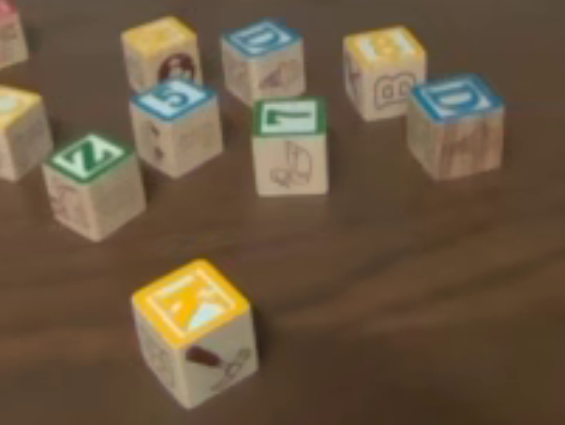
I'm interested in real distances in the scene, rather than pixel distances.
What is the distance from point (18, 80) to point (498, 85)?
25.2cm

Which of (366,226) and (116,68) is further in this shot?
(116,68)

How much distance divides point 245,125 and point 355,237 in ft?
0.31

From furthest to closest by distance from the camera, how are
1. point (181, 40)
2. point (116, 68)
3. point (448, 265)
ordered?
point (116, 68) > point (181, 40) > point (448, 265)

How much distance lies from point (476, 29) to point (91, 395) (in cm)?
29.5

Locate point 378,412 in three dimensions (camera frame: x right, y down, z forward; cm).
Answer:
(2.9, 6.3, 30.9)

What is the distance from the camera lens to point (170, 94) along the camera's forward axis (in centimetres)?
40.6

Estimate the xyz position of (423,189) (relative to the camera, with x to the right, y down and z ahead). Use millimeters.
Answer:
(57, -10, 394)

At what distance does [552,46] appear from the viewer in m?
0.48

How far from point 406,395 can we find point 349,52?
179 millimetres

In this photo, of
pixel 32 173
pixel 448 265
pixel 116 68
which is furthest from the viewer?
pixel 116 68

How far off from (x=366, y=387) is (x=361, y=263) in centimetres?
6.0

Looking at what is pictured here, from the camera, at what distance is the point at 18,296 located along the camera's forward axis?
1.167ft

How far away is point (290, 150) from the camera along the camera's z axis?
38.2 cm

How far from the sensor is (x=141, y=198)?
387 millimetres

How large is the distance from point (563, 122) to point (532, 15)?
0.10 meters

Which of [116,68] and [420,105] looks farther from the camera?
[116,68]

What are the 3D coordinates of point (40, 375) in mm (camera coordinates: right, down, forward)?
(-86, 58, 325)

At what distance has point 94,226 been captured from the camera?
37.4 centimetres

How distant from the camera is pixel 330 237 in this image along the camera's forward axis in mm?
373

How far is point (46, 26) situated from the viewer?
53.9 cm

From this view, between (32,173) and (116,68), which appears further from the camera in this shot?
(116,68)

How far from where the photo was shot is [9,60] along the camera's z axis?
49.9 cm
